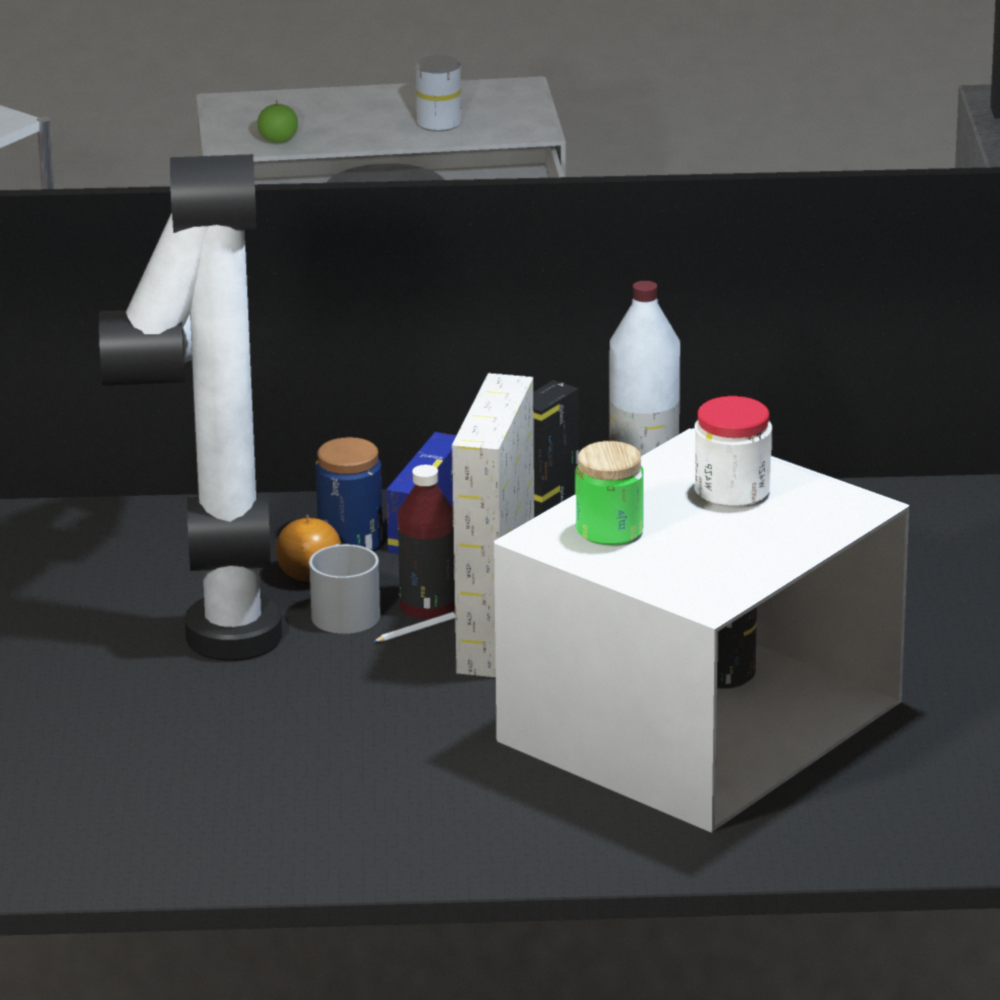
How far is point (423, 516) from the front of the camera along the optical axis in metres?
4.963

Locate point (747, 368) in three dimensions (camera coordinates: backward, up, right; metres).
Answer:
(-5.621, 0.180, 0.338)

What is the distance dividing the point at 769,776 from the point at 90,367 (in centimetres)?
134.7

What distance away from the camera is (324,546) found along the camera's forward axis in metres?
5.069

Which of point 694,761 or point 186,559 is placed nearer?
point 694,761

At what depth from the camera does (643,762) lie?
181.79 inches

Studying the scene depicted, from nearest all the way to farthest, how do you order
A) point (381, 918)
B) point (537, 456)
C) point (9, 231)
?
point (381, 918) < point (537, 456) < point (9, 231)

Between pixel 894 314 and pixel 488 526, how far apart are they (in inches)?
39.46

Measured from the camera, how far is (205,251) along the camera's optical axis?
187.24 inches

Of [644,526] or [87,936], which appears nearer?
[644,526]

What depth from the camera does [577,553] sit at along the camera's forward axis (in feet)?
15.161

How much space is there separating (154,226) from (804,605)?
114.2cm

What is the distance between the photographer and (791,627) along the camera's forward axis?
4.899m

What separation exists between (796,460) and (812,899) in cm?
130.3

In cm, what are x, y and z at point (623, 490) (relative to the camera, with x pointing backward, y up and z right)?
(-460.1, 1.1, 13.8)

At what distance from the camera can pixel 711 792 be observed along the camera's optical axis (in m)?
4.564

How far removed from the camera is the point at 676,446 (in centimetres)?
485.2
